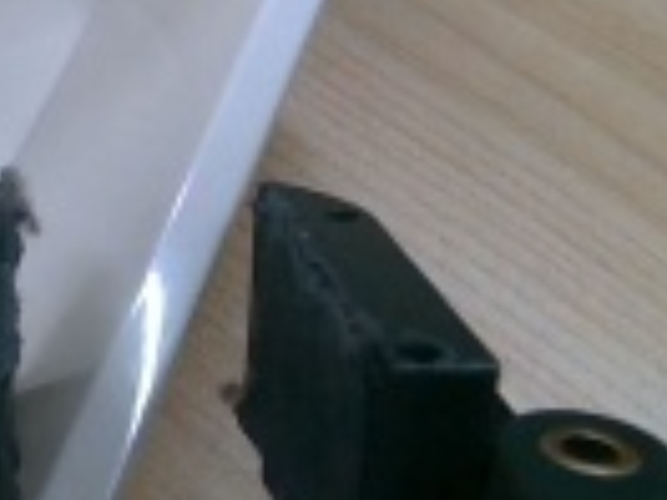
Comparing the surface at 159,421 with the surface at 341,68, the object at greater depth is the surface at 341,68.
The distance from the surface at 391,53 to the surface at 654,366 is 6.4 cm.
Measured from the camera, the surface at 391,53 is 19.6 cm away.
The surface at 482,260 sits 17.8 cm from the camera.
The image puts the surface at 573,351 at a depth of 17.4 cm.
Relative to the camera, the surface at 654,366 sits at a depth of 17.5 cm.
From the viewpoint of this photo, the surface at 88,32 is 18.4 cm away.
